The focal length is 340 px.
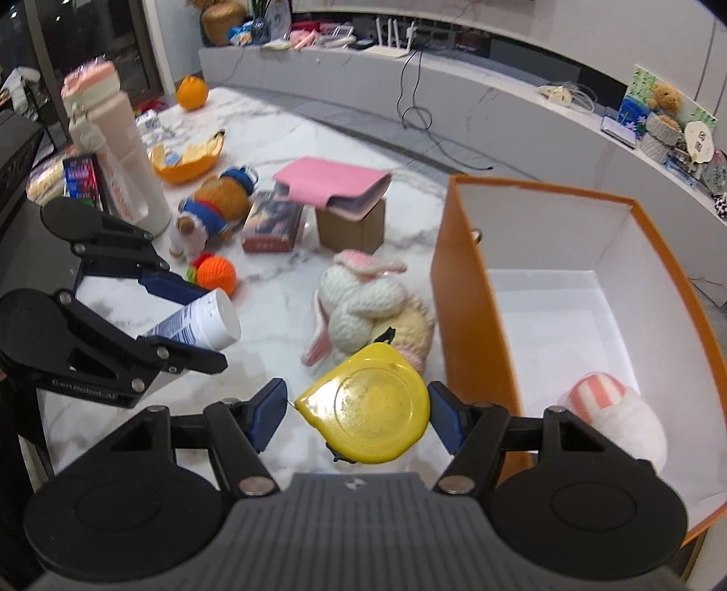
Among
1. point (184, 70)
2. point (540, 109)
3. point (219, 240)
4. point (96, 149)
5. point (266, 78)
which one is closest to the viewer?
point (96, 149)

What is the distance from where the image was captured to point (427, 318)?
24.9cm

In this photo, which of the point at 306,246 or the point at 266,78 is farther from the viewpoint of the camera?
the point at 266,78

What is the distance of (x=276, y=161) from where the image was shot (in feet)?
1.567

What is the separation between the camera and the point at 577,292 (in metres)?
0.322

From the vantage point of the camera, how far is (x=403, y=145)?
125.4 cm

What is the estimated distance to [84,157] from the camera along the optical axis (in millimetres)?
253

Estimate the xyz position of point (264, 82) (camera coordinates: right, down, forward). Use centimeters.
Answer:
(-57.5, -136.6, 168.7)

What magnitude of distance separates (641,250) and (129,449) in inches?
15.45

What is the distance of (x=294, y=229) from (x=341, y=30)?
1.730m

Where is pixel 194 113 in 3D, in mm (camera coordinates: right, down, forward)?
(-393, -461, 651)

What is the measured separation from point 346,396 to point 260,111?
0.690m

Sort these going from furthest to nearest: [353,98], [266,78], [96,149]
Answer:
[266,78]
[353,98]
[96,149]

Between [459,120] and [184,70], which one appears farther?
[184,70]

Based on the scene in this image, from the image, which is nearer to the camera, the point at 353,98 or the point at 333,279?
the point at 333,279

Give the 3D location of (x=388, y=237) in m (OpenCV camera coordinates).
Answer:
(0.034, -0.077, 0.374)

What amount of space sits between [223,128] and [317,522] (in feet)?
2.326

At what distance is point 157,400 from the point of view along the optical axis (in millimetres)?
265

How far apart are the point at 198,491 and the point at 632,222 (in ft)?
1.270

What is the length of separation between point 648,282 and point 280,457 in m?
0.369

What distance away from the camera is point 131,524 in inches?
1.49

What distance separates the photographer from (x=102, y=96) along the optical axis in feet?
0.768

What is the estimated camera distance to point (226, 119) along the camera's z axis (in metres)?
0.604
